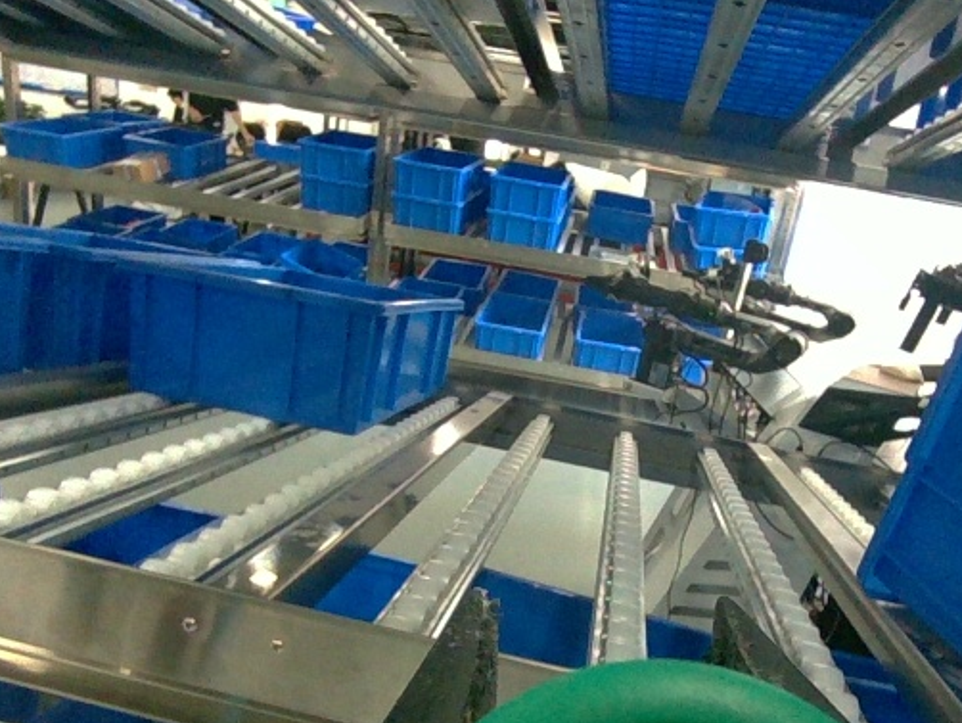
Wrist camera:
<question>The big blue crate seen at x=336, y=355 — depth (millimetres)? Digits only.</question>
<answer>897</answer>
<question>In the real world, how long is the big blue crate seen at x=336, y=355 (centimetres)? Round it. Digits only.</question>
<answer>44</answer>
